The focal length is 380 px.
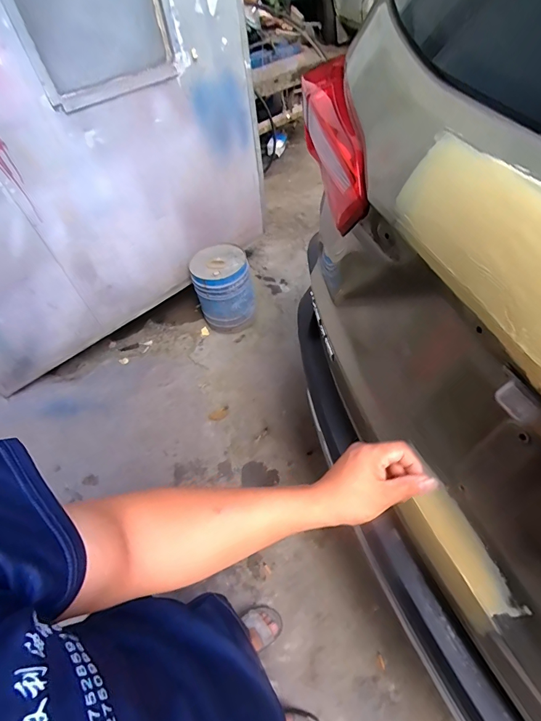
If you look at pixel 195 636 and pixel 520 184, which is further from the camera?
pixel 195 636

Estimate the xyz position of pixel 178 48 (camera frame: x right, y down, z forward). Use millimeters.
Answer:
(-314, -1071, 1293)

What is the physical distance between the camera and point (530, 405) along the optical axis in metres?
0.32

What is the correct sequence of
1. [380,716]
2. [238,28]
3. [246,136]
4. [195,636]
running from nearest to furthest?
[195,636]
[380,716]
[238,28]
[246,136]

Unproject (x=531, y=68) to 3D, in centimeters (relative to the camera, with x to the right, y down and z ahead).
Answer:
(47.1, -52.7, 68.1)

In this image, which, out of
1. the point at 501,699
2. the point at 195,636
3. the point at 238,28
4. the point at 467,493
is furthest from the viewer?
the point at 238,28

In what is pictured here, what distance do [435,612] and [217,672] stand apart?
38.8cm

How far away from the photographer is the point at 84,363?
1.91m

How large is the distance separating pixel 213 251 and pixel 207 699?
171.1 centimetres

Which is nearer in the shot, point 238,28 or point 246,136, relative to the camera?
point 238,28

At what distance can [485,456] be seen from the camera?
41.5 centimetres

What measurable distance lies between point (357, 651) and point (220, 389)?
110.4cm

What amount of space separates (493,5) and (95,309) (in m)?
1.56

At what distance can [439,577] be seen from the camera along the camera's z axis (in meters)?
0.53

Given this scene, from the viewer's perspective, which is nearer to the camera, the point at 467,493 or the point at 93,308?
the point at 467,493

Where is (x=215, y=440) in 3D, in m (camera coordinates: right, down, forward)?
(-0.232, 0.338, 1.584)

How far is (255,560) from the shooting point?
4.233 feet

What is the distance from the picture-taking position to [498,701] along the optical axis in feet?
1.68

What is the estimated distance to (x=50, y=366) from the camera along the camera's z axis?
162.5 cm

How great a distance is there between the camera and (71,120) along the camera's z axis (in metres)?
1.20

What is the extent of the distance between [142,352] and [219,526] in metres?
1.70

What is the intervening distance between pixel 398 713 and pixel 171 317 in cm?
184.0

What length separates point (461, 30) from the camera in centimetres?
62.4
